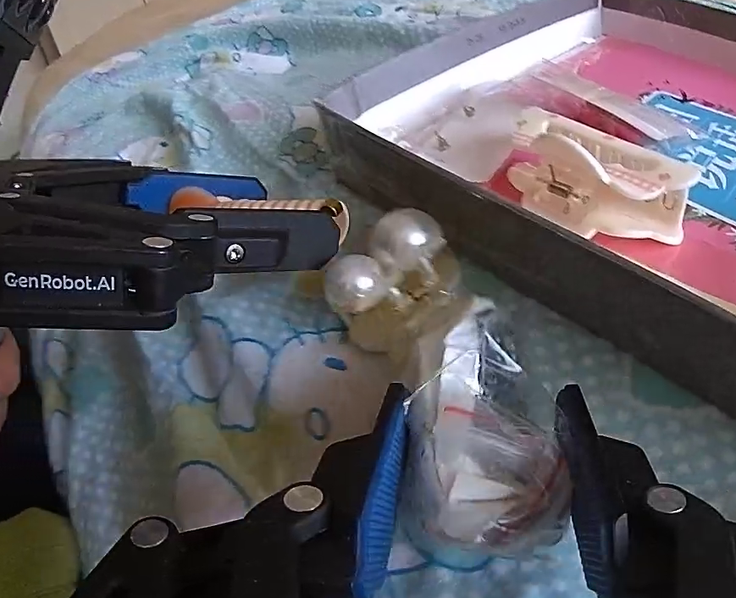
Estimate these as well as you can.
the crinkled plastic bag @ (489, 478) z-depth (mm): 92
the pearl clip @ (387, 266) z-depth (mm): 149
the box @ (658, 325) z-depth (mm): 115
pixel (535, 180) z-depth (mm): 169
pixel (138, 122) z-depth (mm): 365
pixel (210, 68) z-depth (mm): 405
